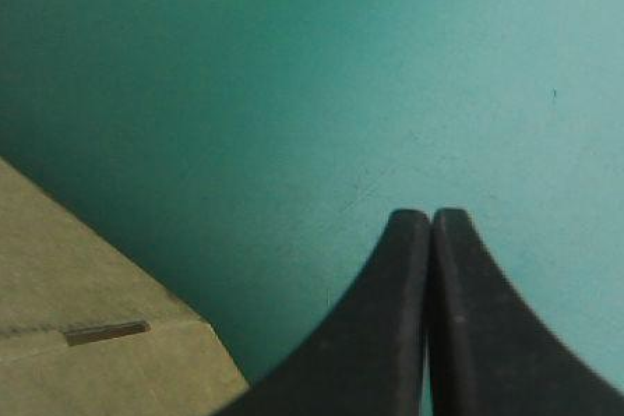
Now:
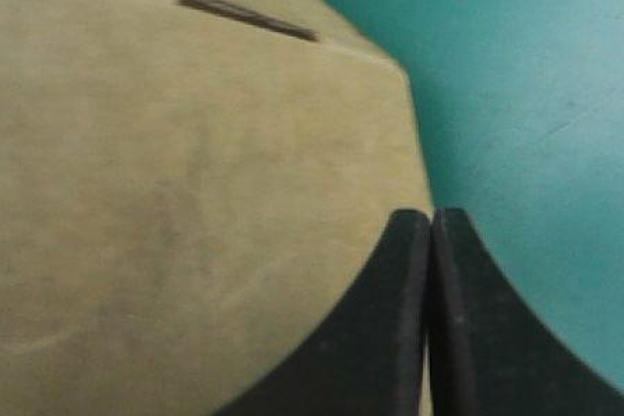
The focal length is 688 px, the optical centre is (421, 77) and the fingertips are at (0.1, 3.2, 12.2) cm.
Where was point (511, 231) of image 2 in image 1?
[315, 293]
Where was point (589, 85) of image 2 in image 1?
[368, 171]
